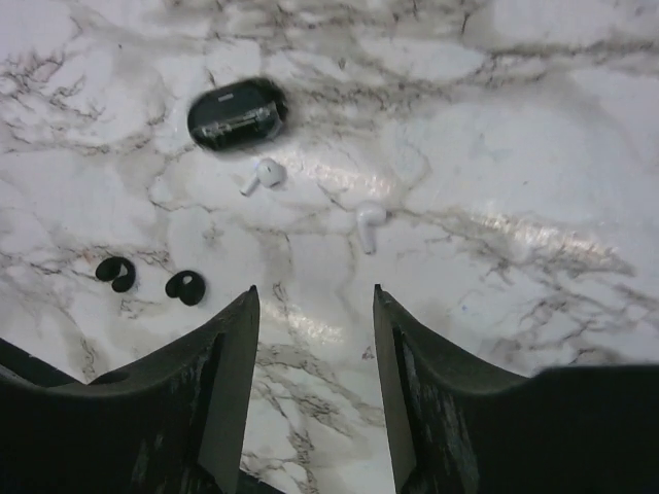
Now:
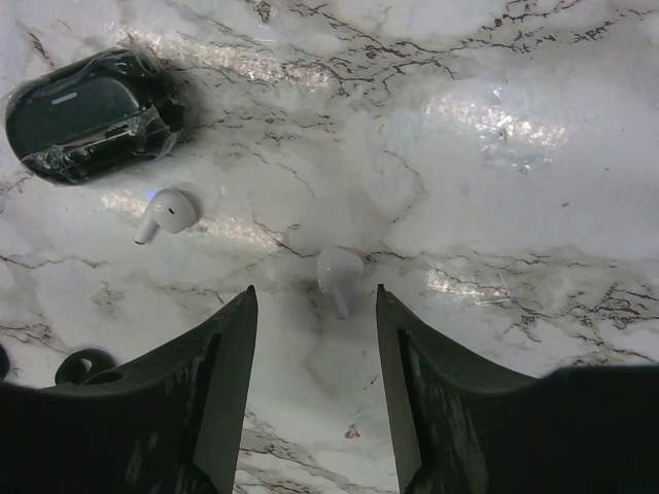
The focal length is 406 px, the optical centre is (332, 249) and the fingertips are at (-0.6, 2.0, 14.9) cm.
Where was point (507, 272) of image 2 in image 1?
[486, 228]
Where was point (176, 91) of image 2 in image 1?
[286, 100]
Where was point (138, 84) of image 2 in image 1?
[266, 93]
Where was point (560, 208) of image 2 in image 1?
[522, 185]
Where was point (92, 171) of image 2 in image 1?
[228, 142]
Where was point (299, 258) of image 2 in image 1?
[344, 211]
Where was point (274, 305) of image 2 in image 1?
[322, 245]
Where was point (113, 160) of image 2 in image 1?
[243, 133]
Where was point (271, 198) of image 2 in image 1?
[331, 170]
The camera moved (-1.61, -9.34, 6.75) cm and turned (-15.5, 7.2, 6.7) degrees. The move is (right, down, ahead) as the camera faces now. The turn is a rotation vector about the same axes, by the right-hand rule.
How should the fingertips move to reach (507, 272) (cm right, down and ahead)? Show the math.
In image 1: (486, 228)
Lens distortion: small
Corrected for the turn = (486, 228) rotated by (15.5, -7.2, -6.7) degrees = (427, 101)
Parallax in y = 101 - 272 = -171 px
Pixels from centre = 101 - 249 = -148 px
Depth = (focal length × move down - pixels from centre × move ahead) / parallax = (406 × (-9.34) - (-148) × 6.75) / (-171) = (-3792.04 - (-999)) / (-171) = -2793.04 / (-171) = 16.3 cm
Right of the camera = (x - centre x) × depth / focal length = (507 - 332) × 16.3 / 406 = 7.0 cm
Down from the camera = (y - centre y) × depth / focal length = (272 - 249) × 16.3 / 406 = 0.9 cm
From the fingertips = (right, down, depth) - fingertips = (7.0, 0.9, 16.3) - (-0.6, 2.0, 14.9) = (7.6, -1.1, 1.4) cm
Between the fingers? no
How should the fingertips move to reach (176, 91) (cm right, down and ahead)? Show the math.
In image 1: (286, 100)
Lens distortion: small
Corrected for the turn = (286, 100) rotated by (15.5, -7.2, -6.7) degrees = (194, -37)
Parallax in y = -37 - 91 = -128 px
Pixels from centre = -37 - 249 = -286 px
Depth = (focal length × move down - pixels from centre × move ahead) / parallax = (406 × (-9.34) - (-286) × 6.75) / (-128) = (-3792.04 - (-1930.5)) / (-128) = -1861.54 / (-128) = 14.5 cm
Right of the camera = (x - centre x) × depth / focal length = (176 - 332) × 14.5 / 406 = -5.6 cm
Down from the camera = (y - centre y) × depth / focal length = (91 - 249) × 14.5 / 406 = -5.6 cm
From the fingertips = (right, down, depth) - fingertips = (-5.6, -5.6, 14.5) - (-0.6, 2.0, 14.9) = (-5.0, -7.6, -0.4) cm
Between the fingers? no
